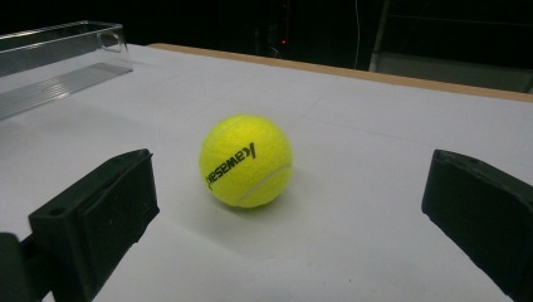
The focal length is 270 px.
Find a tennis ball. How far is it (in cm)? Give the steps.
Location: (245, 161)
Edges: (199, 161), (291, 161)
Size in pixels = 291 - 199 = 92 px
True size: about 6.1 cm
Depth = focal length * true size / size in pixels = 270 * 6.1 / 92 = 17.9 cm
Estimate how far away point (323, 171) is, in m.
0.239
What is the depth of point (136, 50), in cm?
56.7
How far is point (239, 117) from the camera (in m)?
0.182
